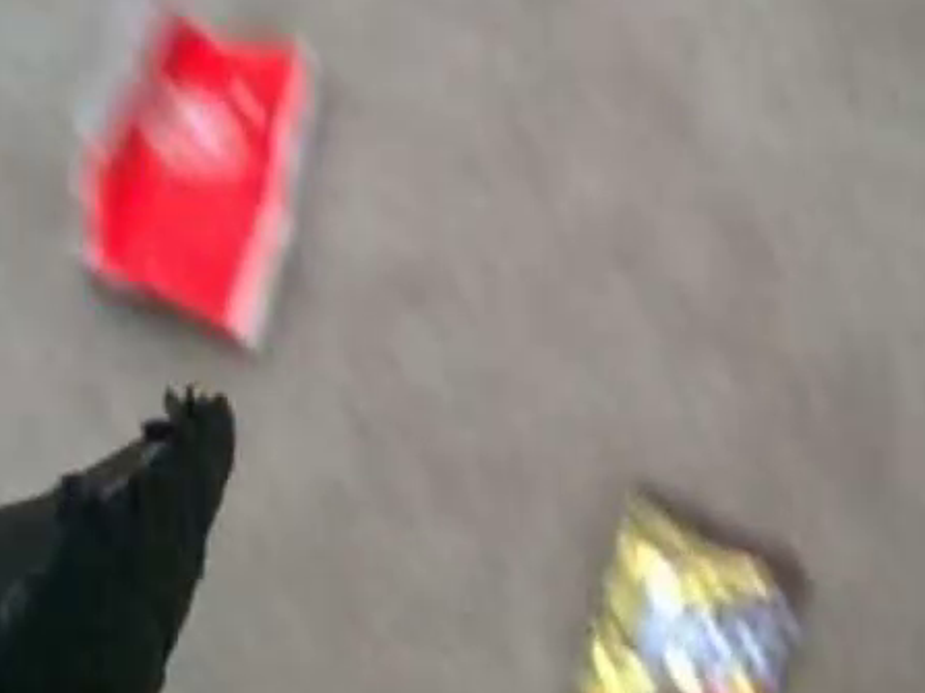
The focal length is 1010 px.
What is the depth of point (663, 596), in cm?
39.1
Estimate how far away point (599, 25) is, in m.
0.568
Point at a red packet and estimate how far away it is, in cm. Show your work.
Pixel: (193, 168)
Opposite edges: (159, 295), (230, 42)
Apparent size = √((230 − 159)² + (295 − 42)²) = 263 px
Real size ≈ 11.9 cm
Distance = focal length × real size ÷ apparent size = 1010 × 11.9 ÷ 263 = 45.7 cm
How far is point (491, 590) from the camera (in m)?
0.398
